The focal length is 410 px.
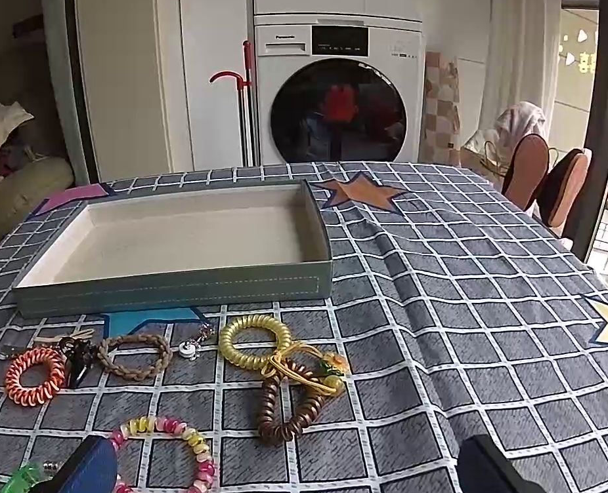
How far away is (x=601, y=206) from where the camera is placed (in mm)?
1058

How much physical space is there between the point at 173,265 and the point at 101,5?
1.08 metres

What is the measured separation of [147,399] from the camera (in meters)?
0.24

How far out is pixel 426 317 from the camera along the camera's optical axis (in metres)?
0.31

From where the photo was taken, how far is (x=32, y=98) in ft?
3.84

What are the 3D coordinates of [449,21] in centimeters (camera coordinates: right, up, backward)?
(58.5, 94.5, -138.7)

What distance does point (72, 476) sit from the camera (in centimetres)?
7.1

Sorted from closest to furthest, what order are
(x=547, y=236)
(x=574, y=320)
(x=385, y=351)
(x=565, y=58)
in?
1. (x=385, y=351)
2. (x=574, y=320)
3. (x=547, y=236)
4. (x=565, y=58)

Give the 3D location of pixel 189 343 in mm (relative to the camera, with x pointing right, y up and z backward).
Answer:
(-83, -69, -277)

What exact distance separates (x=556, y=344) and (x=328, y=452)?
218 millimetres

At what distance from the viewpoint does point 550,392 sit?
238 mm

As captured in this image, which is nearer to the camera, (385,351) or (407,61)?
(385,351)

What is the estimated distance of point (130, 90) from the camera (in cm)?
109.9

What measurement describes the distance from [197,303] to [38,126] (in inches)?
52.38

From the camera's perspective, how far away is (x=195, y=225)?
466mm

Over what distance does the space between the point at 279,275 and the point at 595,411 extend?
0.27m

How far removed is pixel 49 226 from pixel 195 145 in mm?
1062

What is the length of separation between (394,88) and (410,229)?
1.10 meters

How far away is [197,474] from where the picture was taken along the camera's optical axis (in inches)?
7.42

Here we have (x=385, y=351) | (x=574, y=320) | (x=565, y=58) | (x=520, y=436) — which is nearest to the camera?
(x=520, y=436)

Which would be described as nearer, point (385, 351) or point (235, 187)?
point (385, 351)

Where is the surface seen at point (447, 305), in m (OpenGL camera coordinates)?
(0.123, -0.047, -0.328)
